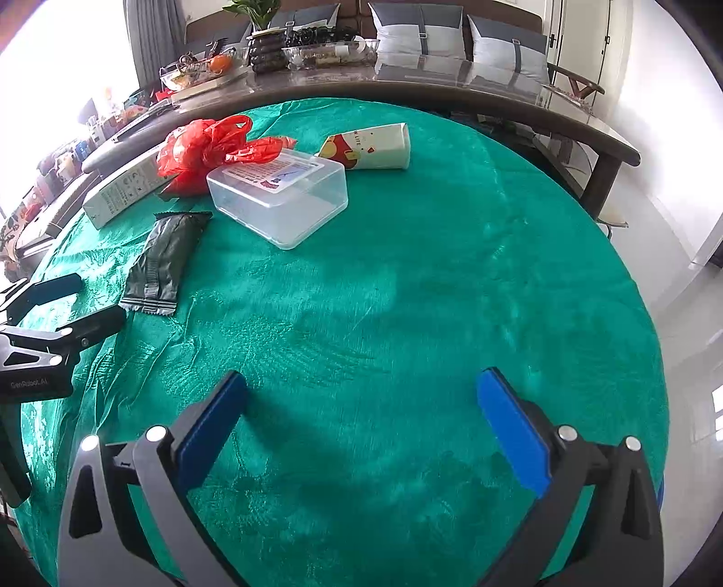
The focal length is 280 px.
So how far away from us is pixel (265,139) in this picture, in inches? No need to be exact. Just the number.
6

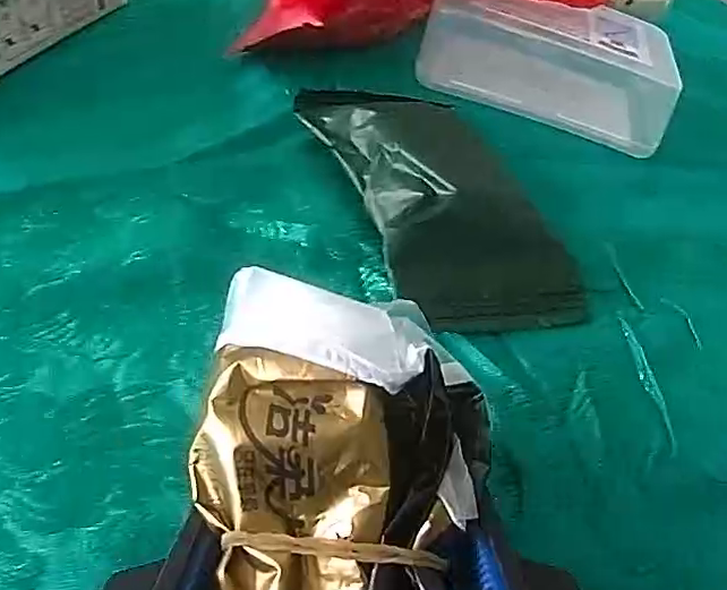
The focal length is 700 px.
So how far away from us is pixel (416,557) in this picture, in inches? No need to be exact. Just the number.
4

